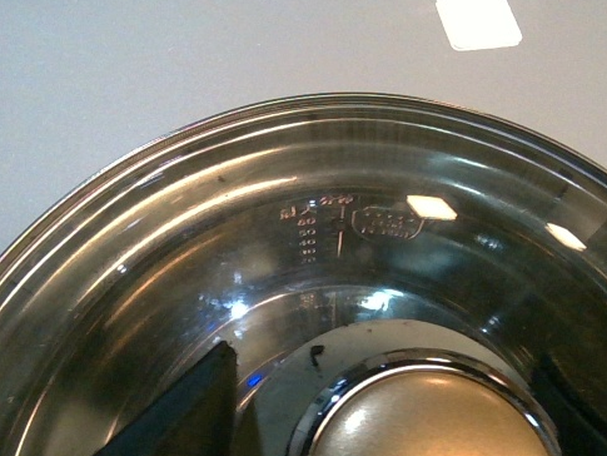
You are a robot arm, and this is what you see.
From where the picture was taken, point (x=4, y=323) is about 14.2 centimetres away.
The distance of point (x=4, y=323) from point (x=503, y=147) is about 16.5 centimetres.
The distance of point (x=545, y=228) from point (x=192, y=223) is about 12.3 centimetres.
The camera sees point (x=503, y=147) at a depth of 17.1 centimetres.
